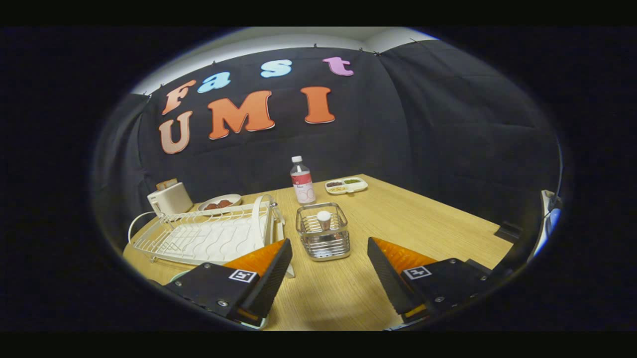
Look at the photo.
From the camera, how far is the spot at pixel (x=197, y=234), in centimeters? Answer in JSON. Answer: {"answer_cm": 33.8}
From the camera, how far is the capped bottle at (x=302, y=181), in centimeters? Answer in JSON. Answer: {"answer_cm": 47.5}
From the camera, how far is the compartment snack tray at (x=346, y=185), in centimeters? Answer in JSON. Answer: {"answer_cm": 60.8}
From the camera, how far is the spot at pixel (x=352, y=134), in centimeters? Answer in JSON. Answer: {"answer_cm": 76.3}
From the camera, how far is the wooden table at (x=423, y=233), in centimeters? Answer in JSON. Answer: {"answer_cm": 27.2}
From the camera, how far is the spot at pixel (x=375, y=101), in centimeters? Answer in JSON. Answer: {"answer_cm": 73.7}
